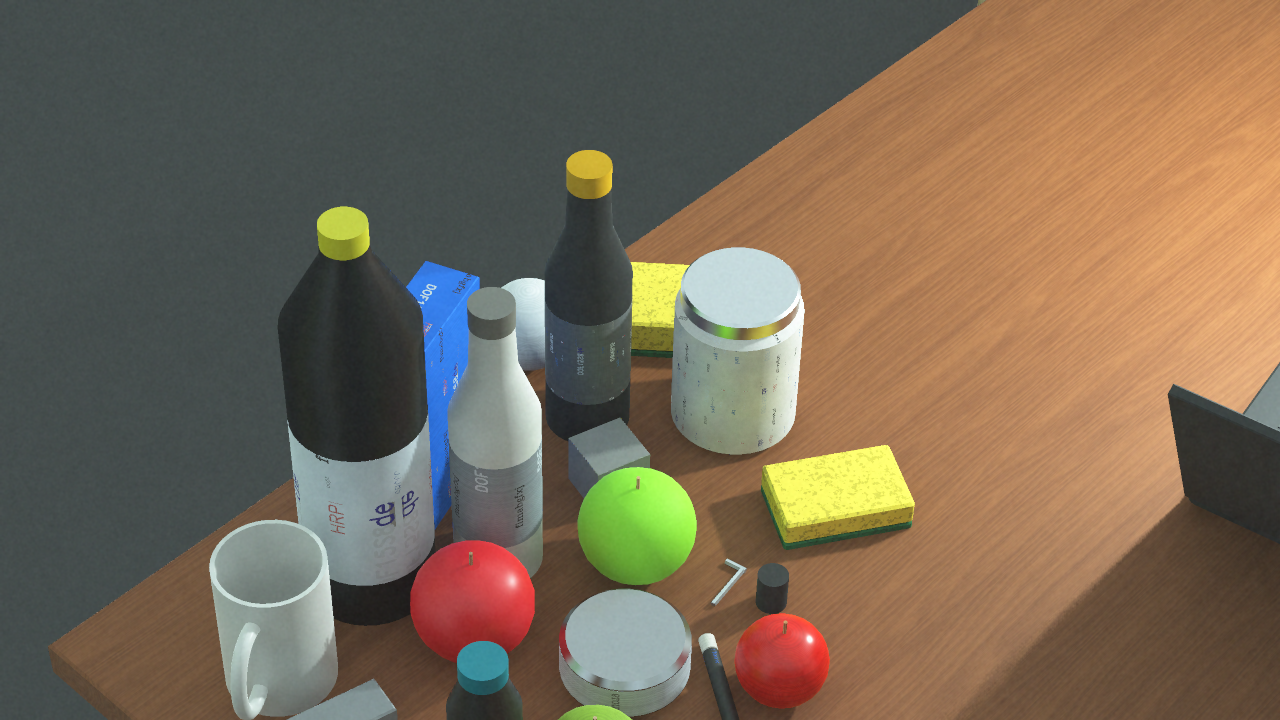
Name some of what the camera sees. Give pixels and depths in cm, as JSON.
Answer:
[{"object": "hex key", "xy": [730, 582], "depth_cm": 170.8}, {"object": "bottle", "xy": [496, 437], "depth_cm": 160.8}]

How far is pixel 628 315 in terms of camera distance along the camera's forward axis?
1742 millimetres

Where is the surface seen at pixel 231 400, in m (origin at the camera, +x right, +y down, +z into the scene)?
(-0.473, 0.047, 2.959)

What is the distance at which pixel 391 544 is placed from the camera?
163.2cm

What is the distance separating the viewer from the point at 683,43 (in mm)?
3473

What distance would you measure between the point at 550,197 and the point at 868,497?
154.9 centimetres

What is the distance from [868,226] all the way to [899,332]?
0.121 m

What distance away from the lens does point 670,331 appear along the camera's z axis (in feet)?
6.068

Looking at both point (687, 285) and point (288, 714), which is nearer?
point (288, 714)

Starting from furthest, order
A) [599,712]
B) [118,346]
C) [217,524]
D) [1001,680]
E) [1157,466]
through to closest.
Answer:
1. [118,346]
2. [217,524]
3. [1157,466]
4. [1001,680]
5. [599,712]

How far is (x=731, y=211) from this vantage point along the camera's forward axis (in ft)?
6.529

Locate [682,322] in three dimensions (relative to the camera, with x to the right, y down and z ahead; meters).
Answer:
(0.029, -0.026, 1.740)

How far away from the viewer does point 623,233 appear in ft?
10.452

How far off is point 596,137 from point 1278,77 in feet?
4.373

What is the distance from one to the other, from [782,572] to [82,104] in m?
1.921

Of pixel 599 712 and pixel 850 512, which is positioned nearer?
pixel 599 712

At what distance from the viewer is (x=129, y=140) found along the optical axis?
3.299 m

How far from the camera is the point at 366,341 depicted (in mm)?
1516
